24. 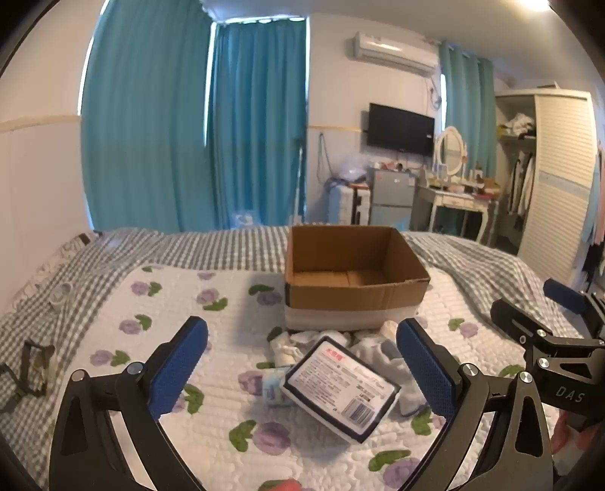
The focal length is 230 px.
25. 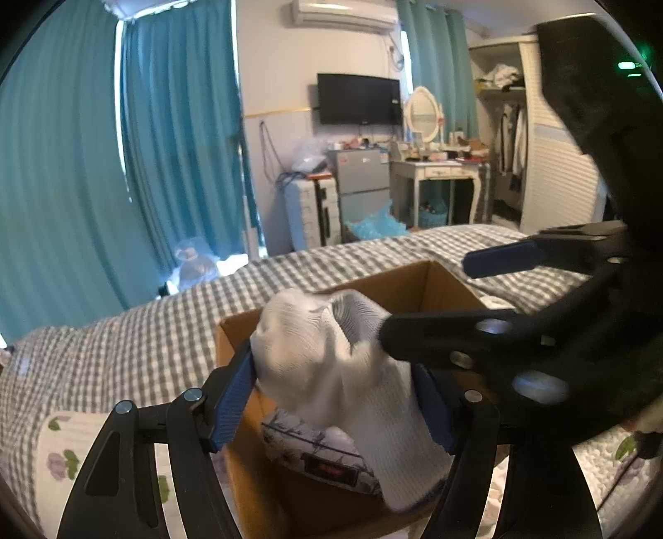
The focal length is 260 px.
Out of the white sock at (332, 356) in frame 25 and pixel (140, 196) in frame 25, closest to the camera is the white sock at (332, 356) in frame 25.
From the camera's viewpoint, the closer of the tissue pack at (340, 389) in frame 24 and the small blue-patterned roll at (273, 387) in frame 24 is the tissue pack.
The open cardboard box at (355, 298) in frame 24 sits 31.1 cm from the camera.
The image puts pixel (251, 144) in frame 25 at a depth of 163.2 cm.
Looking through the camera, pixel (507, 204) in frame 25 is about 226.4 cm away.
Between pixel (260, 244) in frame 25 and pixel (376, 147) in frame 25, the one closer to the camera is pixel (376, 147) in frame 25.
